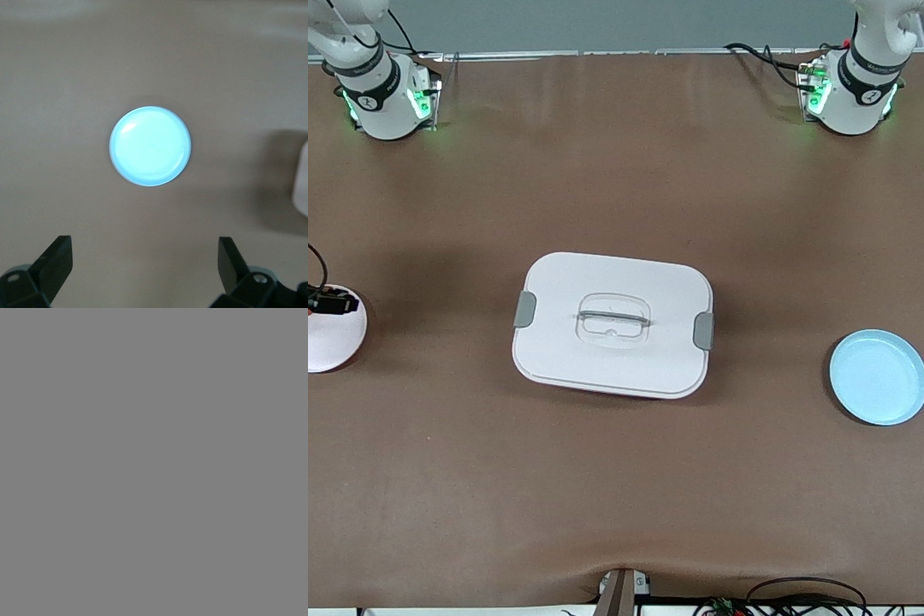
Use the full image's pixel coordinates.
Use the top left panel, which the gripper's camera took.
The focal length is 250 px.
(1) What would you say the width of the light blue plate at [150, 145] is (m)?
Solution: 0.191 meters
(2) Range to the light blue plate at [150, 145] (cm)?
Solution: 59.3 centimeters
